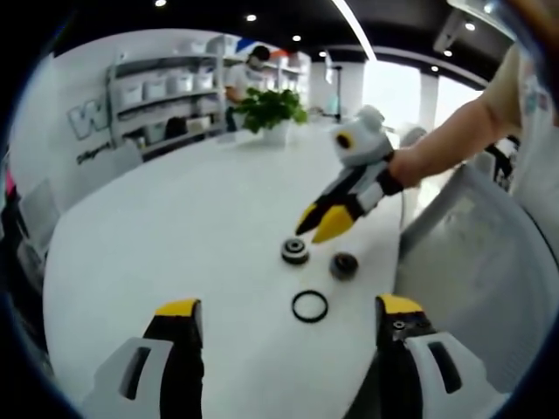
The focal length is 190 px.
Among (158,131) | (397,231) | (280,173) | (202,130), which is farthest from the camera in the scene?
(202,130)

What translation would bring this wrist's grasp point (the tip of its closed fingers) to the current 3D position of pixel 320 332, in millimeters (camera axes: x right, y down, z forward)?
(38, 76, 65)

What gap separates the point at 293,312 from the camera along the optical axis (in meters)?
0.203

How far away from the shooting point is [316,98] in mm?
4342

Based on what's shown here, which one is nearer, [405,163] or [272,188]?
[405,163]

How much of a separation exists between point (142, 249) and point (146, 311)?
147 millimetres

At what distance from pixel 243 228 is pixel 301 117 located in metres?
0.689

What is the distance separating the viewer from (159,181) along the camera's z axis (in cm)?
56.3

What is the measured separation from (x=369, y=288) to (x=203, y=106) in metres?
3.026

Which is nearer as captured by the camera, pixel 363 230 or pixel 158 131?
pixel 363 230

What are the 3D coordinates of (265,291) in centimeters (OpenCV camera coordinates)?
(-2.5, 10.1, 22.9)

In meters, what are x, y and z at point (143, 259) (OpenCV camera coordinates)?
(-0.257, 0.082, 0.261)

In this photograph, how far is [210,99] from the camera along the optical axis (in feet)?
7.617

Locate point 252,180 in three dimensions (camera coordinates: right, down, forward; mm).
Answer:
(-91, -98, 521)

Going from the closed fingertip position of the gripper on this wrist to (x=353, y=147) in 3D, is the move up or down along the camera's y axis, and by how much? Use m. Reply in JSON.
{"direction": "up", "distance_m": 0.146}

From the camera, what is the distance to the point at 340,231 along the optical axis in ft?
0.653

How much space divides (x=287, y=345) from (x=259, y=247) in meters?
0.164

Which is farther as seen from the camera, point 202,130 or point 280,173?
point 202,130

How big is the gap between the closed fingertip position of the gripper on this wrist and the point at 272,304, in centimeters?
11.3

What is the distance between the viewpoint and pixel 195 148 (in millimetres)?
922

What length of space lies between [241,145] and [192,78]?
169.5 cm

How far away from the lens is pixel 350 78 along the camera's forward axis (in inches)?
152.51

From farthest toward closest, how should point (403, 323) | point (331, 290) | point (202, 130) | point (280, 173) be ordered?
point (202, 130) > point (280, 173) > point (331, 290) > point (403, 323)

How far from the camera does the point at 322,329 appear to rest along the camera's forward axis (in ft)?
0.600

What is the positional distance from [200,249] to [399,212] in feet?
1.392

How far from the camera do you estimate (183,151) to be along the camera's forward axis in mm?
912

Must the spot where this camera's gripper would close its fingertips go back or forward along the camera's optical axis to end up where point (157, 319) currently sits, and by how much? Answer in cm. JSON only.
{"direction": "back", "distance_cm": 4.6}
